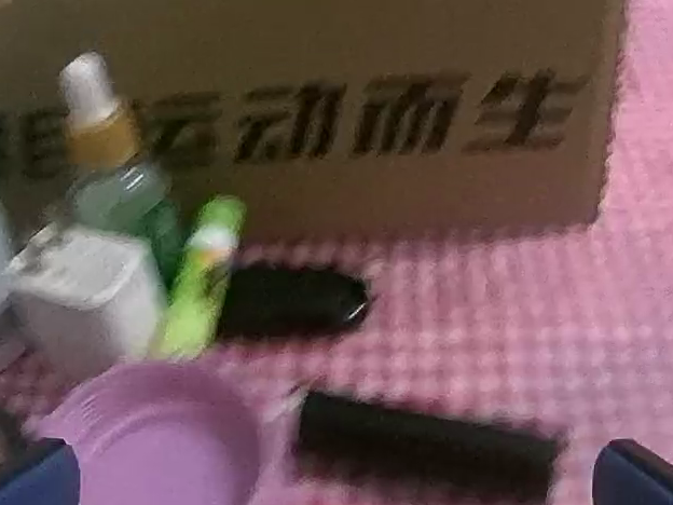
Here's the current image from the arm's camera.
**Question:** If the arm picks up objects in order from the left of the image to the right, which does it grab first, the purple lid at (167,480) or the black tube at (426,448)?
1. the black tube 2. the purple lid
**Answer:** 2

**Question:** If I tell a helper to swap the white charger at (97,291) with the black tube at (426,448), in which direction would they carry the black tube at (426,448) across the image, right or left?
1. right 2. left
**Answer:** 2

